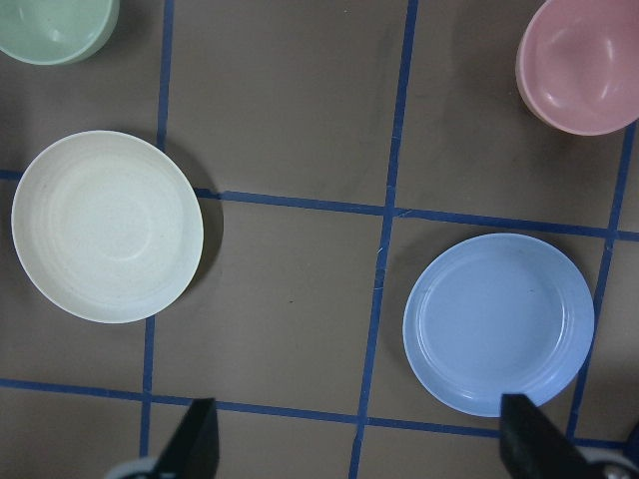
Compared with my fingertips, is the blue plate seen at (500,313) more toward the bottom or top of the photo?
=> top
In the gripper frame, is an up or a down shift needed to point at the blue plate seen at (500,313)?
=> down
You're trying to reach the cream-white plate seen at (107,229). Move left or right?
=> left
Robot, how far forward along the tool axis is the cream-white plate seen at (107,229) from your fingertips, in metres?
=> 0.344
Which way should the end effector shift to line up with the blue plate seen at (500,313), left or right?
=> right
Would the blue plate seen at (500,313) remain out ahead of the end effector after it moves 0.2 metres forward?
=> yes
